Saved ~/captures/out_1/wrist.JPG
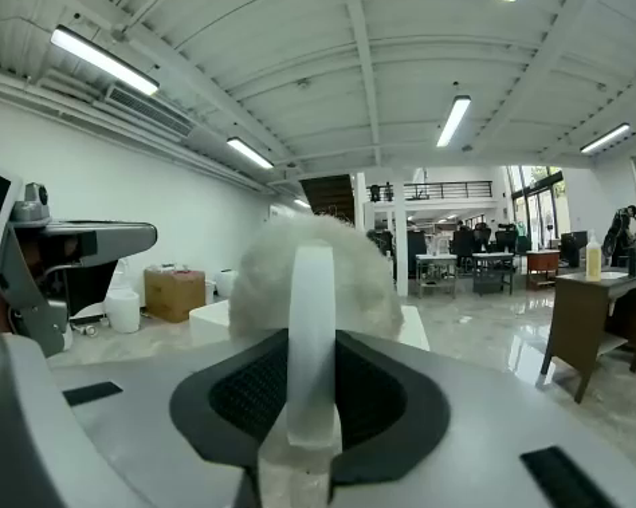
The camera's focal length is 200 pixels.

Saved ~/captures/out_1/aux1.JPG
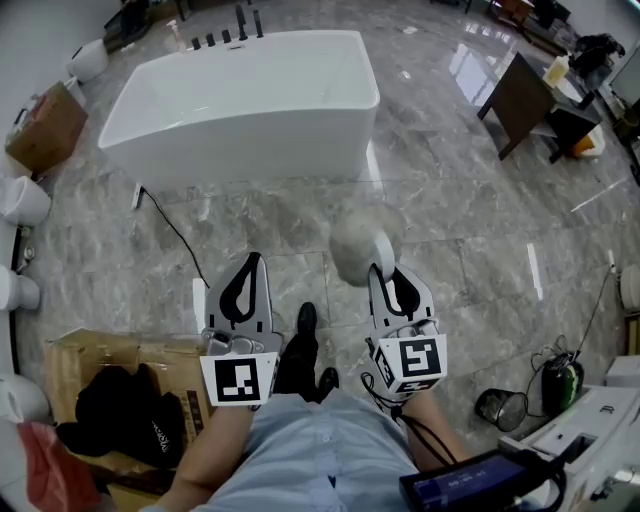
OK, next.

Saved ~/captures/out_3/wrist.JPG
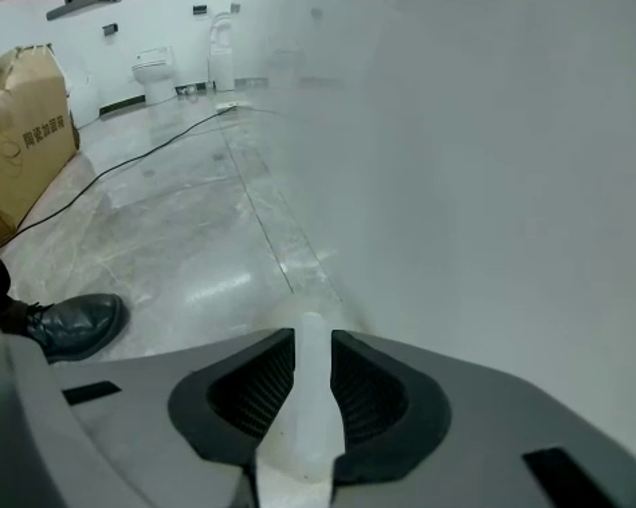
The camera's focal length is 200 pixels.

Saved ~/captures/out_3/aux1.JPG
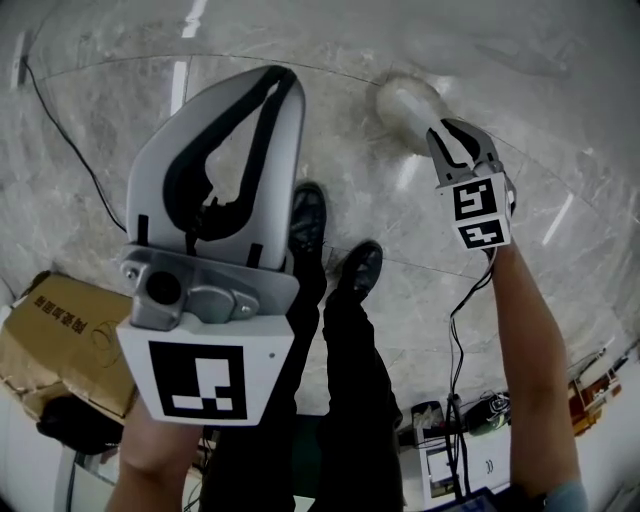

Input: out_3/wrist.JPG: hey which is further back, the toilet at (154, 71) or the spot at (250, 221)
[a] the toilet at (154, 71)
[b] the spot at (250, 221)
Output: [a] the toilet at (154, 71)
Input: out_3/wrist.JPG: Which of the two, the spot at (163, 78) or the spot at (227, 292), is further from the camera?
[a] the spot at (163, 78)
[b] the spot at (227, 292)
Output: [a] the spot at (163, 78)
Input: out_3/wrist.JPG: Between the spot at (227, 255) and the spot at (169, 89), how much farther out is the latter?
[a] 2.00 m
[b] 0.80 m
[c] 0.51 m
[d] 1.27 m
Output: [d] 1.27 m
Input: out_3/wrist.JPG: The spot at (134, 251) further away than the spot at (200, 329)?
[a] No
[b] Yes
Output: [b] Yes
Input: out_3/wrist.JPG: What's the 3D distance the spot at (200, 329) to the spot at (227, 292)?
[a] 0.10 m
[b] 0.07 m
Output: [b] 0.07 m
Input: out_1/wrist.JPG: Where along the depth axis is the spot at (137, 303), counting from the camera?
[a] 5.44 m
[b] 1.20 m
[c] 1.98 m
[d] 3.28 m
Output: [c] 1.98 m
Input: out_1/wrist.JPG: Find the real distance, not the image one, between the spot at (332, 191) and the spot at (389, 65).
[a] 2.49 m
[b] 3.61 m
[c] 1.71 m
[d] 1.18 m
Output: [b] 3.61 m
